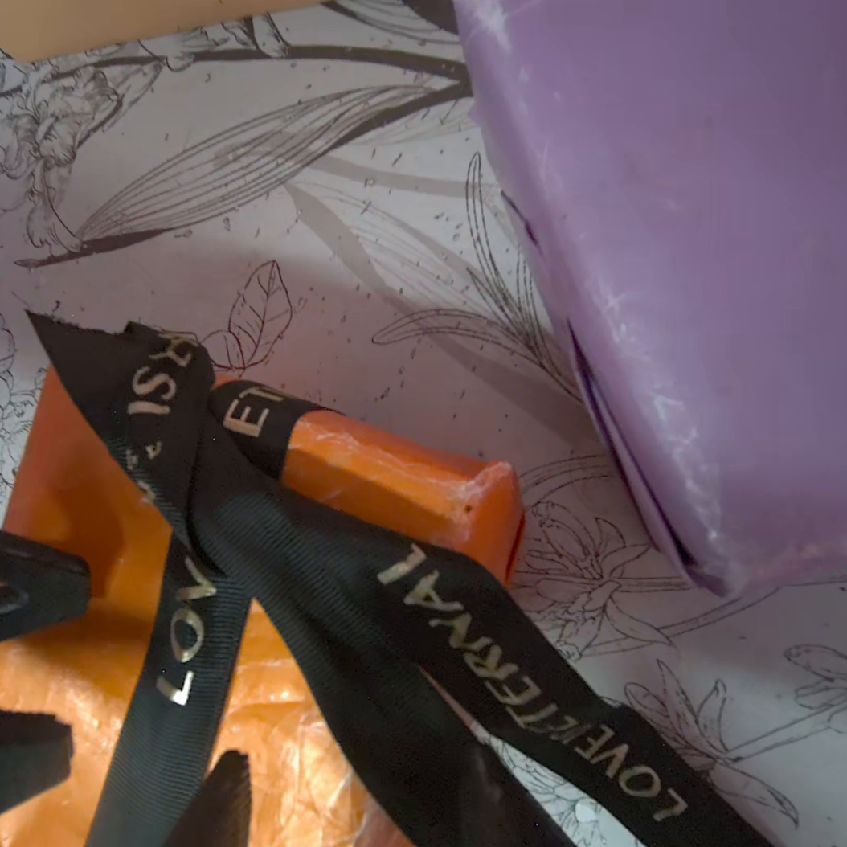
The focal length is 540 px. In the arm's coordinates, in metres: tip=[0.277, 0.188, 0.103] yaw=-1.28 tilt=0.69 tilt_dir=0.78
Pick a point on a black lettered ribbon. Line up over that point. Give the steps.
Black lettered ribbon: at (386, 607)
Where the gripper would land: (380, 757)
Gap right in the image ≈ 0.004 m
Gap up in the image ≈ 0.028 m
Image right, in the arm's axes = (cos(yaw), sin(yaw)) = (cos(-1.28), sin(-1.28)) = (0.287, -0.958)
Image up, in the arm's axes = (-sin(yaw), cos(yaw)) = (0.958, 0.287)
Move = gap right × image right + gap up × image up = 0.004 × (0.287, -0.958) + 0.028 × (0.958, 0.287) = (0.028, 0.004) m
Target = tip + move = (0.277, 0.188) + (0.028, 0.004) = (0.305, 0.192) m
Distance to move = √(0.028² + 0.004²) = 0.028 m
Already lined up (within 0.02 m)? 0.028 ≥ 0.02, so no
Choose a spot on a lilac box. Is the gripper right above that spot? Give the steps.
Lilac box: at (825, 198)
Where the gripper would land: (380, 757)
Gap right in the image ≈ 0.079 m
Gap up in the image ≈ 0.093 m
Image right, in the arm's axes = (cos(yaw), sin(yaw)) = (cos(-1.28), sin(-1.28)) = (0.287, -0.958)
Image up, in the arm's axes = (-sin(yaw), cos(yaw)) = (0.958, 0.287)
Move = gap right × image right + gap up × image up = 0.079 × (0.287, -0.958) + 0.093 × (0.958, 0.287) = (0.112, -0.049) m
Target = tip + move = (0.277, 0.188) + (0.112, -0.049) = (0.389, 0.139) m
Distance to move = √(0.112² + (-0.049)²) = 0.122 m
Lined up (within 0.02 m)? 0.122 ≥ 0.02, so no
